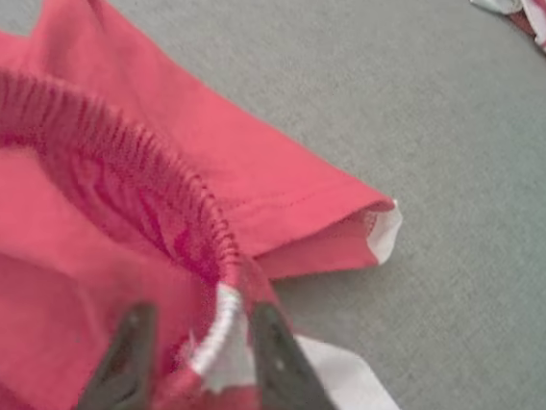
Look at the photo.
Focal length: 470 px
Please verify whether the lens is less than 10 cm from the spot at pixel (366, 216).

No

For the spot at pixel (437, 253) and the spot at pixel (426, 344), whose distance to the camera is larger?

The spot at pixel (437, 253)

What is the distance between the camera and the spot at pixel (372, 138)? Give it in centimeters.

24.2 cm

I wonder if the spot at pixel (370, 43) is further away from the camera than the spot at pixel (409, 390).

Yes

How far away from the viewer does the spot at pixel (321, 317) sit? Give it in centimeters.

17.2 cm

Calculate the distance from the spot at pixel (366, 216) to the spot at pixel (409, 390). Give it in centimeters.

6.5 cm

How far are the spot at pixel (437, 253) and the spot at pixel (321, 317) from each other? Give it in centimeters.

7.0 cm

